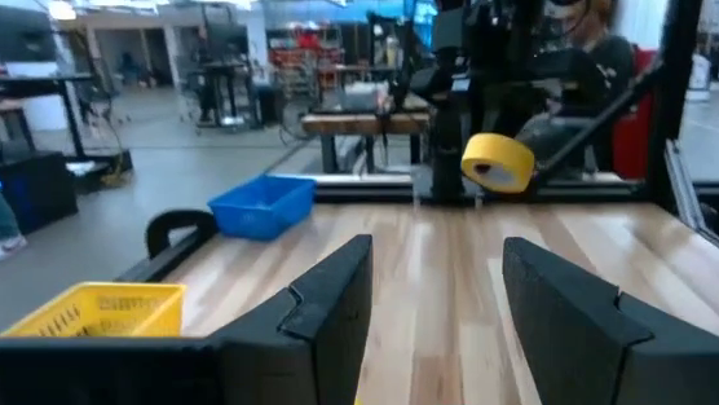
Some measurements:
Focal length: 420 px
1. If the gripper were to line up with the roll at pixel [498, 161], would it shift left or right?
right
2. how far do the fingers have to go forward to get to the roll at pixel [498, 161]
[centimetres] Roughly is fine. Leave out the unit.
25
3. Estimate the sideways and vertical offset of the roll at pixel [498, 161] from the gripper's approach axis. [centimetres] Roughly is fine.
7 to the right / 4 down
